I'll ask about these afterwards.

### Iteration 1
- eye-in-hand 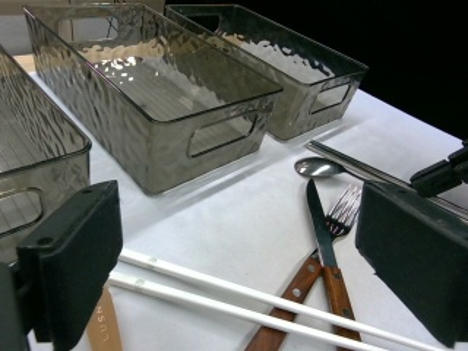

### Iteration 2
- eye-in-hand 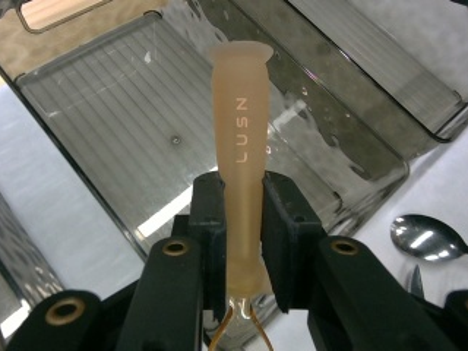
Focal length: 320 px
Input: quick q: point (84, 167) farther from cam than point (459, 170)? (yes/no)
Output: no
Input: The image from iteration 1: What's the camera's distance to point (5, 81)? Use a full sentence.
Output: The camera is separated from point (5, 81) by 285 mm.
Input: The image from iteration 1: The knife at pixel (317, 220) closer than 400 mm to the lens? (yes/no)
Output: yes
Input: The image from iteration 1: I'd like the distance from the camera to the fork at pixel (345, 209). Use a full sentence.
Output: From the look of it, the fork at pixel (345, 209) is 316 mm from the camera.
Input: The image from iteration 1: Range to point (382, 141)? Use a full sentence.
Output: From the lens, point (382, 141) is about 449 mm away.
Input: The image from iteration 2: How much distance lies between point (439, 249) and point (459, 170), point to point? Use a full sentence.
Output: Going straight from point (439, 249) to point (459, 170) covers 84 mm.
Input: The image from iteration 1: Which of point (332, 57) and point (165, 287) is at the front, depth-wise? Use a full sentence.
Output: In the comparison between point (332, 57) and point (165, 287), the closer to the camera is point (165, 287).
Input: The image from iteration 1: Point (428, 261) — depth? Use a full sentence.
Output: Point (428, 261) is at a depth of 75 mm.
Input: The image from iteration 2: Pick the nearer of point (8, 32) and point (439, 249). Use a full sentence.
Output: In the comparison between point (8, 32) and point (439, 249), the closer to the camera is point (8, 32).
